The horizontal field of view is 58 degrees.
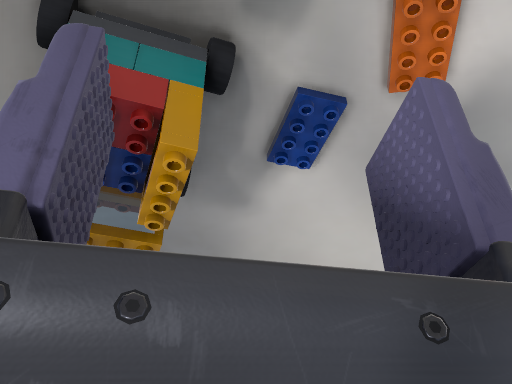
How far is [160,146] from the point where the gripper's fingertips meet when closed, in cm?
7.0

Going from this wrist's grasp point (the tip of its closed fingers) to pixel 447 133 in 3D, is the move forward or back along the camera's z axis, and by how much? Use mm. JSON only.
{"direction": "back", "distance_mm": 21}

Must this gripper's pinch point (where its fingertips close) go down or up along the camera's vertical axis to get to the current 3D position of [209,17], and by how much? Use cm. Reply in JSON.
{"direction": "up", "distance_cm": 6.7}

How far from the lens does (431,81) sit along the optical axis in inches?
4.70

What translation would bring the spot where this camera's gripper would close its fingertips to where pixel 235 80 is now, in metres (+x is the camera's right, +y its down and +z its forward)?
(-0.012, -0.043, 0.145)

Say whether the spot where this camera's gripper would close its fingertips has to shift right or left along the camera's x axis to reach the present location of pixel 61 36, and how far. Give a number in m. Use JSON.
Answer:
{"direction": "left", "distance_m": 0.043}

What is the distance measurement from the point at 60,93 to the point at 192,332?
5.8cm

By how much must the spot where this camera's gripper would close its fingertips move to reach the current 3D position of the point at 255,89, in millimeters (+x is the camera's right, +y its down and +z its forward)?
(0, -38, 150)

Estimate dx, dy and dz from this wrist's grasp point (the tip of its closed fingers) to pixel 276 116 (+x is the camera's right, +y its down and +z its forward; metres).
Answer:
(0.013, -0.025, 0.168)

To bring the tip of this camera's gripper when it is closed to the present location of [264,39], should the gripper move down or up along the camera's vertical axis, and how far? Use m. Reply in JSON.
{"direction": "up", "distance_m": 0.059}

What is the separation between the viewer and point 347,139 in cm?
31.4

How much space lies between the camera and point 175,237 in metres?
0.415

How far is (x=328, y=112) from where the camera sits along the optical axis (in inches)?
11.04

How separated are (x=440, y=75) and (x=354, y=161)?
9.1cm

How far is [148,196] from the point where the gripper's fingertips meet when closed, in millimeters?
102

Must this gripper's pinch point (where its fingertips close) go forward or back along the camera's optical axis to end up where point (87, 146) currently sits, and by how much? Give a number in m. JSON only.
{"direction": "back", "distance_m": 0.025}

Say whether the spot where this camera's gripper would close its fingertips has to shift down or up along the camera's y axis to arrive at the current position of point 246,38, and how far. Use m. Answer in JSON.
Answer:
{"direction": "up", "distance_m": 0.060}

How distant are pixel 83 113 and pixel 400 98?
0.229 m

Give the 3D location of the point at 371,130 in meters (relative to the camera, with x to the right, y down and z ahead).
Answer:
(0.076, -0.041, 0.308)

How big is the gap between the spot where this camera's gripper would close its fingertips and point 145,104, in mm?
82
